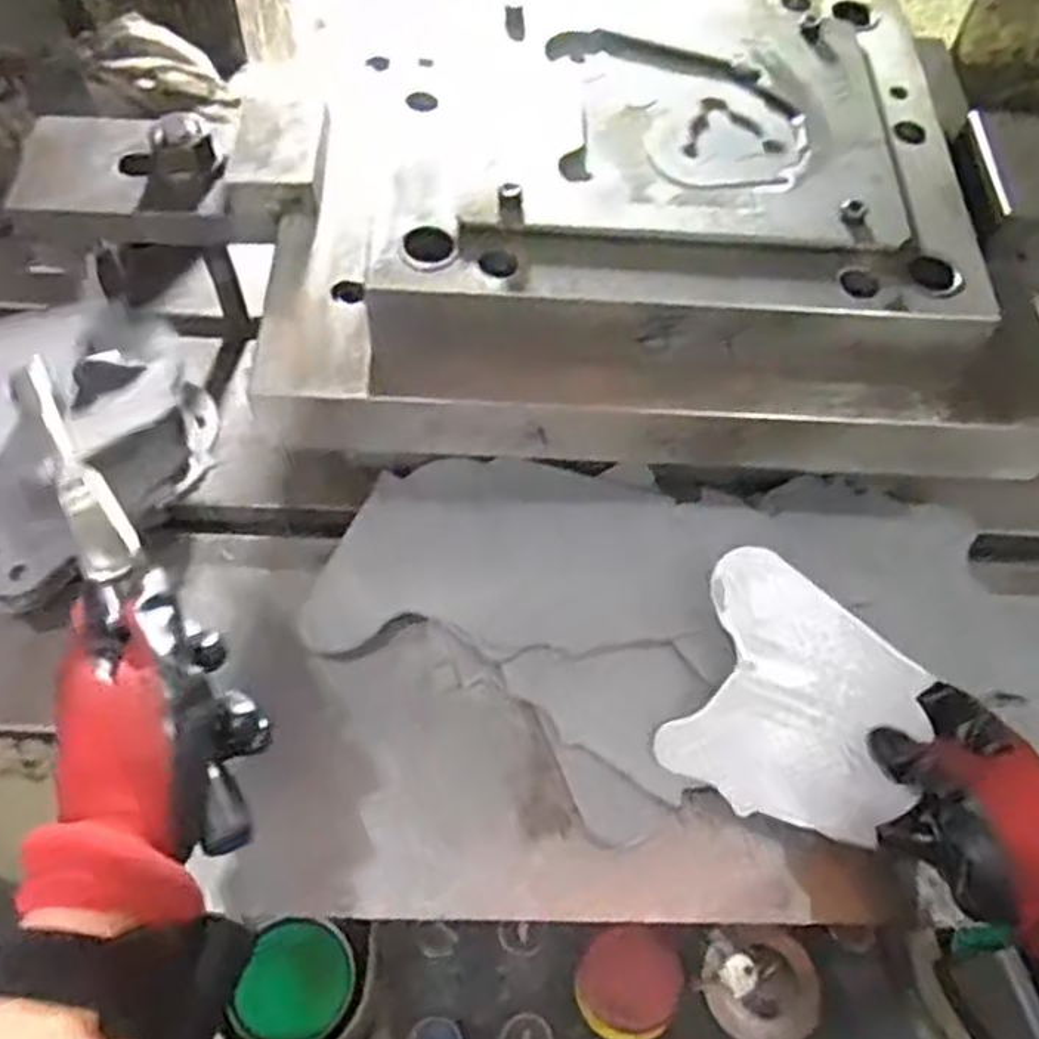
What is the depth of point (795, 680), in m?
0.523
